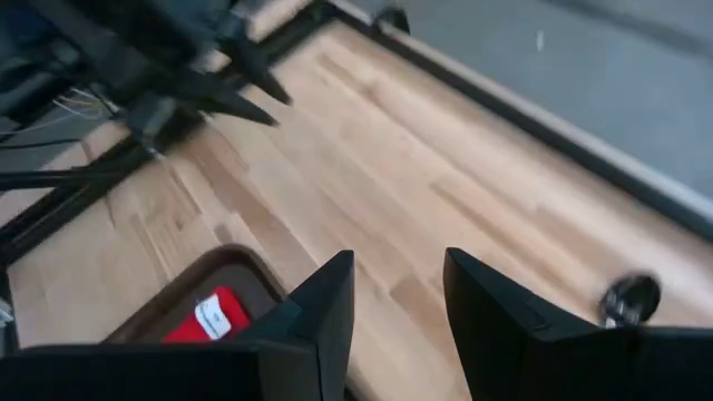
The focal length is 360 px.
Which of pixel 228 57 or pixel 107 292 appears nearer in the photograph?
pixel 228 57

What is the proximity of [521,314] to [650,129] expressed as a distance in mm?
1661

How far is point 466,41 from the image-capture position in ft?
5.802

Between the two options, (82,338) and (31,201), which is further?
(31,201)

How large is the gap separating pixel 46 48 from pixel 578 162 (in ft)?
3.337

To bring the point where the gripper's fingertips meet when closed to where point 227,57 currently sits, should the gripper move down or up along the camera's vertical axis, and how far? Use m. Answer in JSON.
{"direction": "up", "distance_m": 0.153}

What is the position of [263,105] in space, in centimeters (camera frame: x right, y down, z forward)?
(-17.5, -16.9, 63.4)

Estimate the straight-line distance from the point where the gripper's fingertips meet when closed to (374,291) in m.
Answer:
0.330

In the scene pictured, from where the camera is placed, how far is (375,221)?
1.548 feet

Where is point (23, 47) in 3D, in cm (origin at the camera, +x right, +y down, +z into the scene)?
(-72.2, -32.8, 76.7)

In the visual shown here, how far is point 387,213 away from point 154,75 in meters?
0.296

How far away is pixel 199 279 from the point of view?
1.597ft

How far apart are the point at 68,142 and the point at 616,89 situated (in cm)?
178.9

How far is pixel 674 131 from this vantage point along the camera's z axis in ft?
4.301

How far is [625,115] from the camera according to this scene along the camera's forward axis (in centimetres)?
138.3

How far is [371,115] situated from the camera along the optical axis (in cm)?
56.2

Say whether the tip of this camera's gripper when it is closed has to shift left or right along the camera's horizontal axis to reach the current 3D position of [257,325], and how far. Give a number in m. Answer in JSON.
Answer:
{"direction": "left", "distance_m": 0.029}

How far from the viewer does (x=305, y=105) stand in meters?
0.608

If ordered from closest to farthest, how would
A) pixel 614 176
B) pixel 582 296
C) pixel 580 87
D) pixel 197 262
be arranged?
1. pixel 582 296
2. pixel 614 176
3. pixel 197 262
4. pixel 580 87

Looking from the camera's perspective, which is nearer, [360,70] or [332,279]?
[332,279]

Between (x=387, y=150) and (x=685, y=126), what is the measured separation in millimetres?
1399

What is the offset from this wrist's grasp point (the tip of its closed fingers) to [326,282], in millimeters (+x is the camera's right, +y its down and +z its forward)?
(-19, -1, -28)

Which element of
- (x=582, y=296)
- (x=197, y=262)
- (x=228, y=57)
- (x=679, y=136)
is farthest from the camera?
(x=679, y=136)

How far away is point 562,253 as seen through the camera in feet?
1.298

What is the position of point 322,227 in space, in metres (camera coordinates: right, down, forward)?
(-0.055, 0.034, 0.487)

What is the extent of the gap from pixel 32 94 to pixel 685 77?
2.065m

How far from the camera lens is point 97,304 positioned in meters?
0.516
